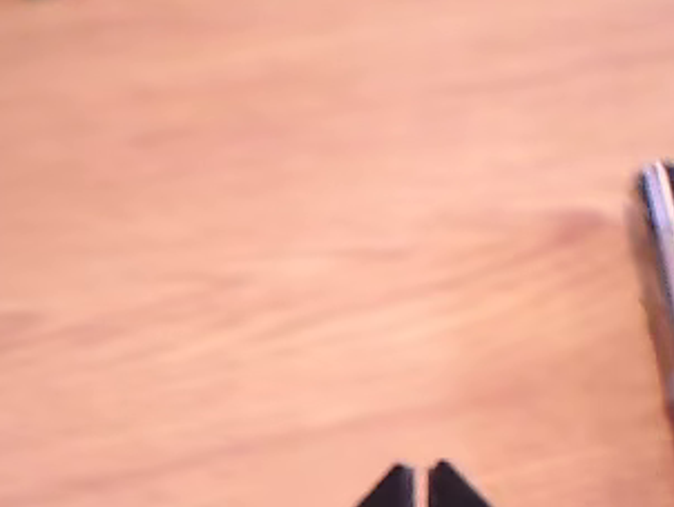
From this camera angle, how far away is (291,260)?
0.266 meters

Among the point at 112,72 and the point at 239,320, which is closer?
the point at 239,320

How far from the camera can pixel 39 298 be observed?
0.885 feet

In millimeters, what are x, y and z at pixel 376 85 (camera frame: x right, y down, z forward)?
(12, -51, 307)

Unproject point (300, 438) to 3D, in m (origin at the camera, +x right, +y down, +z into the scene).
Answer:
(-0.008, 0.042, 0.230)

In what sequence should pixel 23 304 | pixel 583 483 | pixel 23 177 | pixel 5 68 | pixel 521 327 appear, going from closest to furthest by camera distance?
pixel 583 483, pixel 521 327, pixel 23 304, pixel 23 177, pixel 5 68

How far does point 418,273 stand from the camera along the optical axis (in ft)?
0.842

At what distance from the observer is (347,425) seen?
230 mm

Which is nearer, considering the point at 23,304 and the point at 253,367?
the point at 253,367

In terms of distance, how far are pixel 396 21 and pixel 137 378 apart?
14.8 cm

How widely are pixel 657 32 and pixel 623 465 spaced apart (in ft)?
0.491

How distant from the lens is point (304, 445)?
229 mm

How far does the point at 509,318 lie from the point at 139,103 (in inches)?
5.54

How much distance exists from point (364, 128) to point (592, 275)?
8.4 cm

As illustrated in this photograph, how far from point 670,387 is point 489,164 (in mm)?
87

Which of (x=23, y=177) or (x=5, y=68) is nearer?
(x=23, y=177)

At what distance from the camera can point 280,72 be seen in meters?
0.317

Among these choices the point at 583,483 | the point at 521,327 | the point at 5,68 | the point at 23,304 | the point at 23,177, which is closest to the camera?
the point at 583,483

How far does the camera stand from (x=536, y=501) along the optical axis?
21.1cm

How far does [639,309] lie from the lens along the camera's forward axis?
239 millimetres

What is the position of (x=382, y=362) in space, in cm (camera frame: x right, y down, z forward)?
(1.1, 2.6, 24.0)

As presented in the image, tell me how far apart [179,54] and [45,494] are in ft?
0.511

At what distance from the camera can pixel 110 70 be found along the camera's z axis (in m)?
0.330
